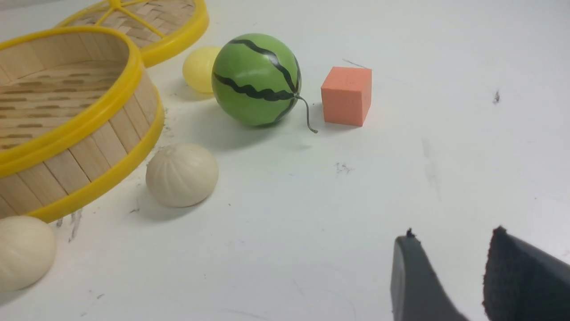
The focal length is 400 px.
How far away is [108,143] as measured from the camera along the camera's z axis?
0.327 meters

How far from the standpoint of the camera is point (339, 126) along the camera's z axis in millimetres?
353

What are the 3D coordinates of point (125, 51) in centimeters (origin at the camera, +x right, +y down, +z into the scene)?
(-15.2, -10.5, 39.6)

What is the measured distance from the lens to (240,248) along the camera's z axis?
27.9 centimetres

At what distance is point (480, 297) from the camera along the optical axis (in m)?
0.228

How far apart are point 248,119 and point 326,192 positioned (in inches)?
3.81

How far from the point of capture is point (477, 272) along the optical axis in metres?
0.239

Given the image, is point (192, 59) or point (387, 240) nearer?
point (387, 240)

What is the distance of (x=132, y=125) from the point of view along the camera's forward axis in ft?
1.131

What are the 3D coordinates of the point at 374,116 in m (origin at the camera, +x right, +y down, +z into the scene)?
(0.079, -0.038, 0.354)

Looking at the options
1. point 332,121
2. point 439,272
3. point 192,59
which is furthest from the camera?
point 192,59

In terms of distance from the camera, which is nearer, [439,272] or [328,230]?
[439,272]

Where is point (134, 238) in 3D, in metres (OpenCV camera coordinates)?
(-0.111, 0.057, 0.300)

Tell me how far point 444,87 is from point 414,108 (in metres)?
0.040

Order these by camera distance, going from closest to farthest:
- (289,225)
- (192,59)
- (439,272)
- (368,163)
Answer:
1. (439,272)
2. (289,225)
3. (368,163)
4. (192,59)

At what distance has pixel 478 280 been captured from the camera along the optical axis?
0.772 ft

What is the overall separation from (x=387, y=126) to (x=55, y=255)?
0.900 ft

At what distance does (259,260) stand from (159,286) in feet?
0.222

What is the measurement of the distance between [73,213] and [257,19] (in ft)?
1.081

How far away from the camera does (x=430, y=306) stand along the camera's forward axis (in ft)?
0.267

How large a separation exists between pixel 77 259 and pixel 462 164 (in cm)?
28.9

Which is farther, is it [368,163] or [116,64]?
[116,64]

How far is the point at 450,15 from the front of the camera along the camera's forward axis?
1.496 ft
